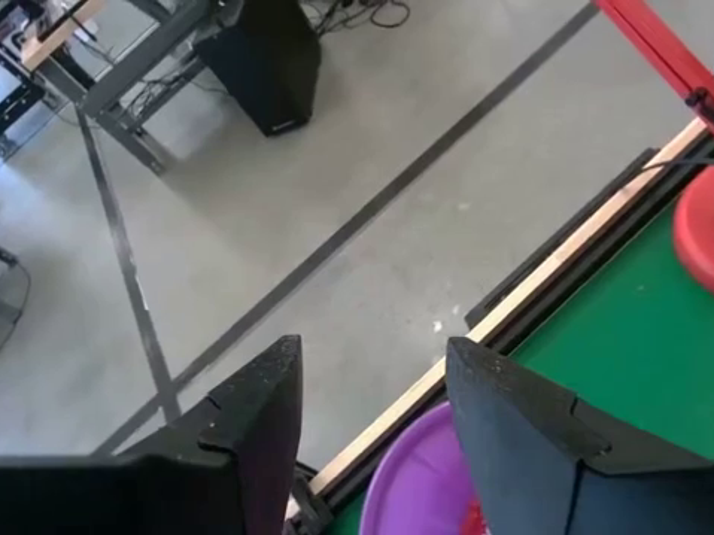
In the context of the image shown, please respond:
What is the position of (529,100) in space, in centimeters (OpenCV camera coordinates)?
(60.3, -58.5, 172.4)

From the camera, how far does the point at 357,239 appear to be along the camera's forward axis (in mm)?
1761

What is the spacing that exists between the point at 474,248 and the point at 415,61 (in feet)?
3.58

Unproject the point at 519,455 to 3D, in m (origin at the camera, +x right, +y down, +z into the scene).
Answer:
(0.025, 0.029, 0.074)

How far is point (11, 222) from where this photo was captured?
3.41 metres

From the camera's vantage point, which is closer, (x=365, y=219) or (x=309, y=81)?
(x=365, y=219)

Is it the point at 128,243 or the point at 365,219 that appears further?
the point at 128,243

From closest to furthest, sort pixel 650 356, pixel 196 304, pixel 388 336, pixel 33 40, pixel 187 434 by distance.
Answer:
pixel 187 434 < pixel 650 356 < pixel 388 336 < pixel 196 304 < pixel 33 40

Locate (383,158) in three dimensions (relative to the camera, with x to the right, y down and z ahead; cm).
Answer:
(10.3, -43.1, 192.9)

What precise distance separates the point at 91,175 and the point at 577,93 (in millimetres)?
2965

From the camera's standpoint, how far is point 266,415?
0.07m

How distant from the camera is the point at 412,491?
1.000 feet

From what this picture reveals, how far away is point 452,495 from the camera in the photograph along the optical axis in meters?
0.33

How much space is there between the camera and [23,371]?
2335 mm

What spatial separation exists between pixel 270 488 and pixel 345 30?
2.85 meters

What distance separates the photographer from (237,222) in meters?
2.15

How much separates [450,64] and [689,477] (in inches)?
87.01

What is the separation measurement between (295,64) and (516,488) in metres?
2.44

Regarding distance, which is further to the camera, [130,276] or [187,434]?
[130,276]

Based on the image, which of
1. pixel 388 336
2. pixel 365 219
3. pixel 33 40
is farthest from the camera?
pixel 33 40

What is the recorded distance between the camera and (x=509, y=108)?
5.753ft

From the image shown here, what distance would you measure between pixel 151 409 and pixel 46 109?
3.77 meters

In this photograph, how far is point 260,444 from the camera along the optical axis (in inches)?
2.57
